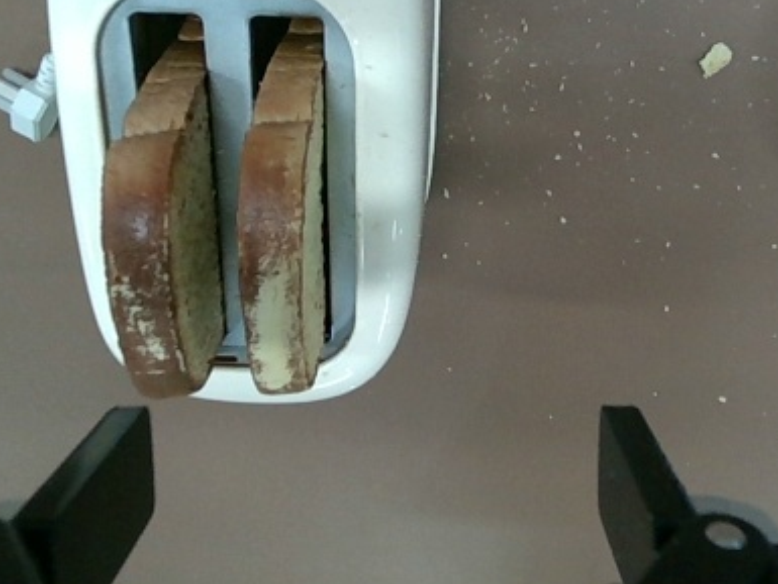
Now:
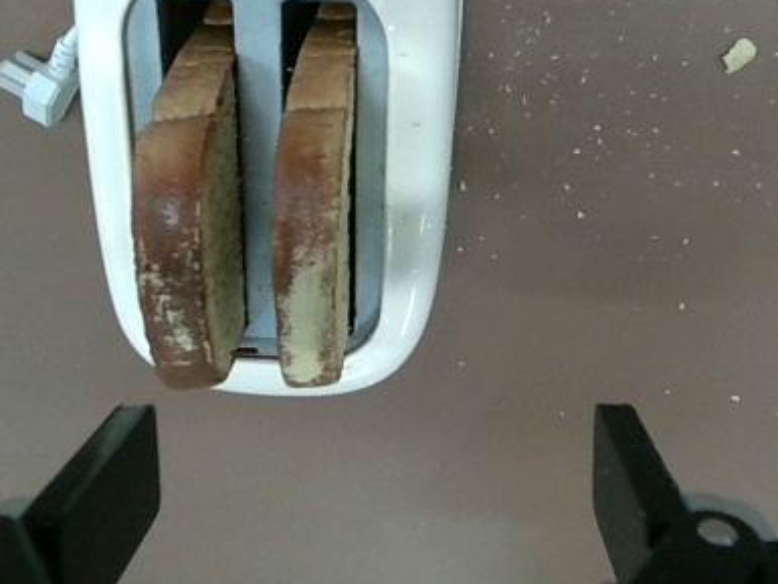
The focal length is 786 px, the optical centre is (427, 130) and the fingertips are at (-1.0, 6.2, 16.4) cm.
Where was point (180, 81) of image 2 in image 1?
[151, 98]
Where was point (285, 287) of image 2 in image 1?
[252, 297]
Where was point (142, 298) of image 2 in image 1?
[114, 309]
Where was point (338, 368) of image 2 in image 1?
[310, 375]
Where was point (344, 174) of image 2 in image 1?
[310, 185]
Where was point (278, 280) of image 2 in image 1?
[245, 289]
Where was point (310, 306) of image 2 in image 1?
[276, 314]
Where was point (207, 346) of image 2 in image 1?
[179, 355]
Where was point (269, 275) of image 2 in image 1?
[238, 285]
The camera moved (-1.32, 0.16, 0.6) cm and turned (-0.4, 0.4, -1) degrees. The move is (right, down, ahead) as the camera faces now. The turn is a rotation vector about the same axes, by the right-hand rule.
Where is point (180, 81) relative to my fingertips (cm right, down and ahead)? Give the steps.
In image 1: (151, 98)
Lens distortion: small
Corrected for the turn = (151, 98) rotated by (0.4, -0.4, 1) degrees = (145, 88)
Disparity in x = 145 − 180 = -35 px
Pixels from centre = 145 − 427 = -282 px
Depth = (focal length × move right − pixels from centre × move ahead) / disparity = (786 × (-1.32) − (-282) × 0.6) / (-35) = (-1037.52 − (-169.2)) / (-35) = -868.32 / (-35) = 24.8 cm
Right of the camera = (x − centre x) × depth / focal length = (180 − 427) × 24.8 / 786 = -7.8 cm
Down from the camera = (y − centre y) × depth / focal length = (81 − 130) × 24.8 / 786 = -1.5 cm
From the fingertips = (right, down, depth) − fingertips = (-7.8, -1.5, 24.8) − (-1.0, 6.2, 16.4) = (-6.8, -7.7, 8.4) cm
Between the fingers? no
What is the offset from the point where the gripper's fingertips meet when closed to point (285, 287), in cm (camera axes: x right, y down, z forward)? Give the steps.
In image 1: (252, 297)
Lens distortion: small
Corrected for the turn = (252, 297) rotated by (0.4, -0.4, 1) degrees = (244, 288)
Disparity in x = 244 − 285 = -41 px
Pixels from centre = 244 − 427 = -183 px
Depth = (focal length × move right − pixels from centre × move ahead) / disparity = (786 × (-1.32) − (-183) × 0.6) / (-41) = (-1037.52 − (-109.8)) / (-41) = -927.72 / (-41) = 22.6 cm
Right of the camera = (x − centre x) × depth / focal length = (285 − 427) × 22.6 / 786 = -4.1 cm
Down from the camera = (y − centre y) × depth / focal length = (287 − 130) × 22.6 / 786 = 4.5 cm
From the fingertips = (right, down, depth) − fingertips = (-4.1, 4.5, 22.6) − (-1.0, 6.2, 16.4) = (-3.1, -1.7, 6.2) cm
Between the fingers? no
